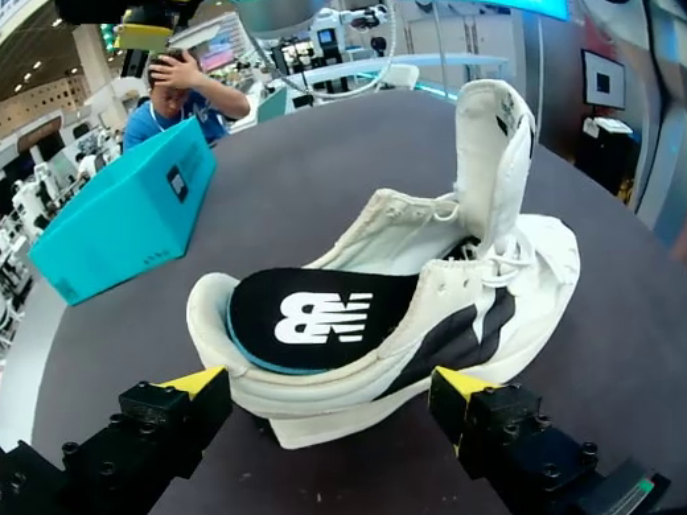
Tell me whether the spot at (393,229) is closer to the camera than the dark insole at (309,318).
No.
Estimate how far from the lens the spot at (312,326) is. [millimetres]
Maybe 127 mm.
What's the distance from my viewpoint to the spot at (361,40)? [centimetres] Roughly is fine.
Approximately 436 cm.
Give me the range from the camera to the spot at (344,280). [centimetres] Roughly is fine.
I'd say 15 cm.
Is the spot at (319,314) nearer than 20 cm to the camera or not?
Yes.
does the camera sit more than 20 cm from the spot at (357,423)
No.
